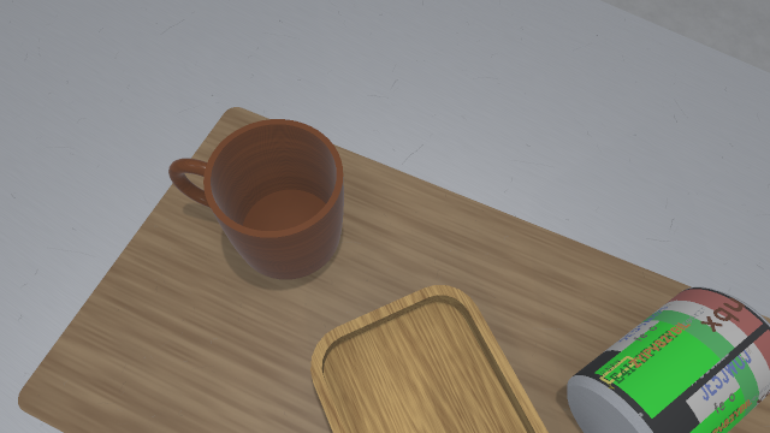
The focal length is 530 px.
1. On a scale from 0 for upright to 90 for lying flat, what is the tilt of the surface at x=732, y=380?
71°.
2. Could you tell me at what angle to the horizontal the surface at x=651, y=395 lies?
13°.
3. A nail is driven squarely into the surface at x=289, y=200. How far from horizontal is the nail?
90°.
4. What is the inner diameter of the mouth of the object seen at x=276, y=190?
0.077 m.
